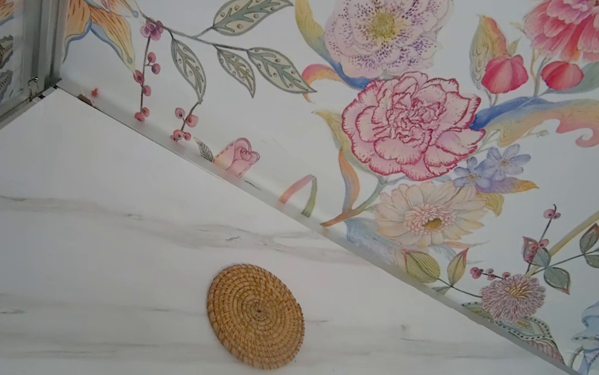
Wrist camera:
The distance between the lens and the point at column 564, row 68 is 45 cm.
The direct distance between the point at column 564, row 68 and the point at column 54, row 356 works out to 54 cm.
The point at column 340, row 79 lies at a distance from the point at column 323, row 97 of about 3 cm.
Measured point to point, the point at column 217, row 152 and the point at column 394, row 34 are 25 cm apart.
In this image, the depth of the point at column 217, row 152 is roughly 53 cm.
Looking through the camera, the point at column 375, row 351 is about 43 cm away.
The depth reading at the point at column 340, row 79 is 47 cm.
